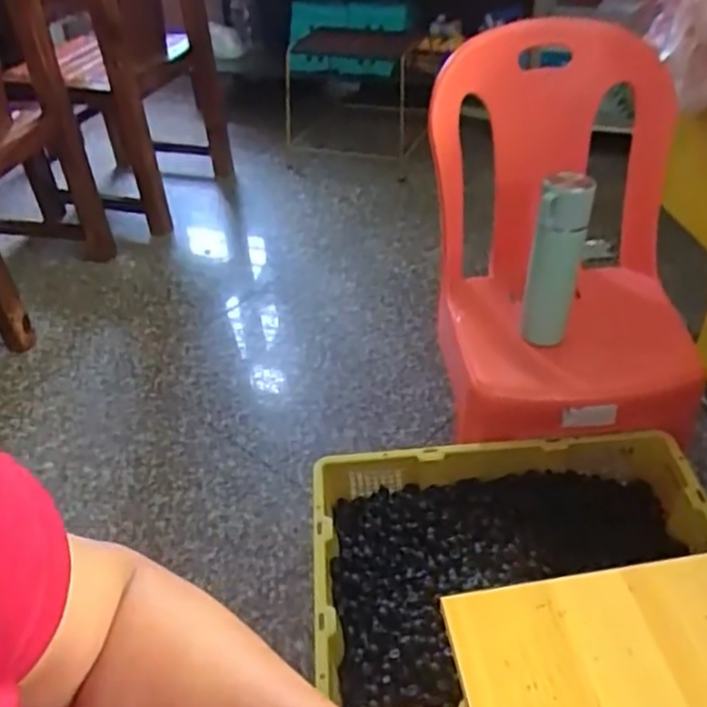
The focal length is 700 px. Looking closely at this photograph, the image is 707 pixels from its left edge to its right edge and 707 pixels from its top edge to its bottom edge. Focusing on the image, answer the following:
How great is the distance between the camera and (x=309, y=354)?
4.776 feet

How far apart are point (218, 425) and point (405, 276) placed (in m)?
0.589

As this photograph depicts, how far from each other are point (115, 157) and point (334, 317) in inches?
38.00

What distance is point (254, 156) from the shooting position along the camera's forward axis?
2.150 m

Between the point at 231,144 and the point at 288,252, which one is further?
the point at 231,144

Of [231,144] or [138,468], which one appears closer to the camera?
[138,468]

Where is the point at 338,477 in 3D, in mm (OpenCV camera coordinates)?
(-20, 164, 929)

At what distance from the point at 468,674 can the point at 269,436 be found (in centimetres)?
89.9

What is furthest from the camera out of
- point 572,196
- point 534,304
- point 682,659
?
point 534,304

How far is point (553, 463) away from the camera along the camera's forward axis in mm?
947

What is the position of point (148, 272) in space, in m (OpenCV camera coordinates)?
(-0.511, -0.203, 1.755)

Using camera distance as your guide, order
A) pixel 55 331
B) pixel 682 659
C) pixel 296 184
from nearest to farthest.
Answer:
pixel 682 659, pixel 55 331, pixel 296 184

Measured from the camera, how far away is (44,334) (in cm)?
157.5

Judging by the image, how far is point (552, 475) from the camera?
3.119ft

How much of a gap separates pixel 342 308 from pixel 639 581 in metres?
1.157

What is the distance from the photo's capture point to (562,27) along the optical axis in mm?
907

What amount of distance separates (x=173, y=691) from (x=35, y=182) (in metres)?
2.066

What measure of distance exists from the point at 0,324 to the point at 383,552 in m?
1.069

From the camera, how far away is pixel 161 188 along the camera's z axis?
76.94 inches

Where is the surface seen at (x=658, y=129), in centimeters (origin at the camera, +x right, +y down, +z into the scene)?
(42.9, -31.5, 99.0)

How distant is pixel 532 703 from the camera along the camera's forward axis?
0.401 m

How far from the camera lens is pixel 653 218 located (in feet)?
3.512

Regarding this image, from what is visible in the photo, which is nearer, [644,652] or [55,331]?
[644,652]
